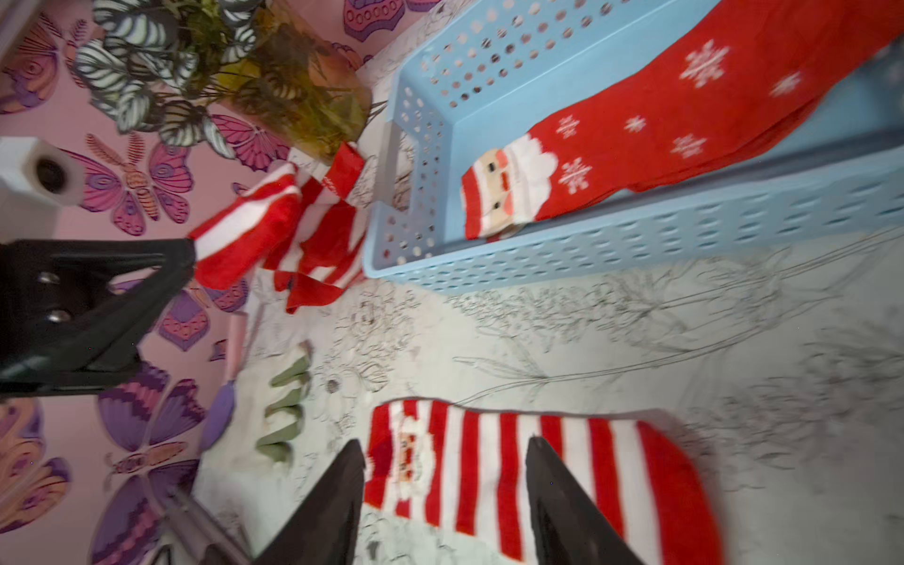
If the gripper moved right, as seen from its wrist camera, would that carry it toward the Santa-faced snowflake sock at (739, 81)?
Yes.
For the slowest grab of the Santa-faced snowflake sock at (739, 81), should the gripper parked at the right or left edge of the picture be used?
Left.
